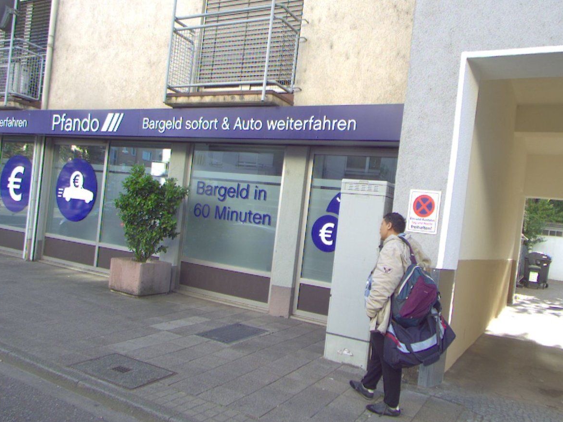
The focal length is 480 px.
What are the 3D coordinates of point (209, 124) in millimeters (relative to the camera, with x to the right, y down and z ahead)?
(-1059, -1231, 7186)

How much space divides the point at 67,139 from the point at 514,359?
28.5 ft

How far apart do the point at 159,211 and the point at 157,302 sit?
1.35m

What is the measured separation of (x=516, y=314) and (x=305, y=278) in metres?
6.80

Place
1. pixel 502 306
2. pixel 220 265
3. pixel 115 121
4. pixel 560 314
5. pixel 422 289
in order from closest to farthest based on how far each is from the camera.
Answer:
pixel 422 289
pixel 220 265
pixel 115 121
pixel 502 306
pixel 560 314

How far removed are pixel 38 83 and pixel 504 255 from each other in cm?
1052

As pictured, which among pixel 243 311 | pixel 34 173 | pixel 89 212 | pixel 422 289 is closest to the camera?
pixel 422 289

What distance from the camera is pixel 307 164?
690 centimetres

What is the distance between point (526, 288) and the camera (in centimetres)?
1910

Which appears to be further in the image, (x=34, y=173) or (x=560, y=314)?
(x=560, y=314)

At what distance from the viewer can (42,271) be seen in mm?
8782

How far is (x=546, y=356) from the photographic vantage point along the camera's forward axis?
21.6 ft

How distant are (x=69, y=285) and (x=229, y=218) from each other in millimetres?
2751

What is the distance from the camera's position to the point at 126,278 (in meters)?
7.29

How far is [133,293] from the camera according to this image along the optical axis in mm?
7175

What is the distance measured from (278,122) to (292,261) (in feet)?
6.22

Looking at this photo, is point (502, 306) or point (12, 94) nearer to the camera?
point (12, 94)

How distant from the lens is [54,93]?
32.6 feet

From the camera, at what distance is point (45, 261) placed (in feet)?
32.2

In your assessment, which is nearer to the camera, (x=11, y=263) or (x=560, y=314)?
(x=11, y=263)

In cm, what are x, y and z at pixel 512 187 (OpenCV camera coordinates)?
(491, -47, 997)

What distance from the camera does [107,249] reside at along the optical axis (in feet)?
29.3

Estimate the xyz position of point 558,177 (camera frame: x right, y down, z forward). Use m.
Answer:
(7.67, -0.90, 12.99)
